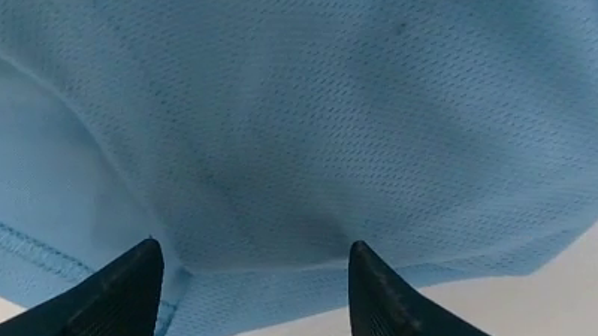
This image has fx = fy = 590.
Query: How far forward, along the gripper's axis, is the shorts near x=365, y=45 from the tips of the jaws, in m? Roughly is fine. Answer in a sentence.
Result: That'd be 0.03 metres.
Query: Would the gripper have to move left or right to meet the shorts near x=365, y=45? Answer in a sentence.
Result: It's right for the shorts near x=365, y=45.
